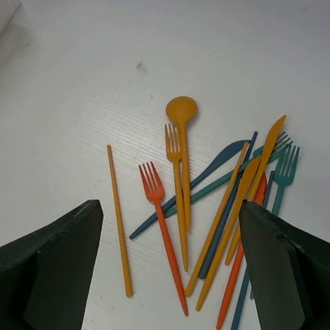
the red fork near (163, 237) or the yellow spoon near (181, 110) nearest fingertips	the red fork
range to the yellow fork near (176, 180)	15 inches
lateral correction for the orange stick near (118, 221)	left
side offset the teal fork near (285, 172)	right 5 inches
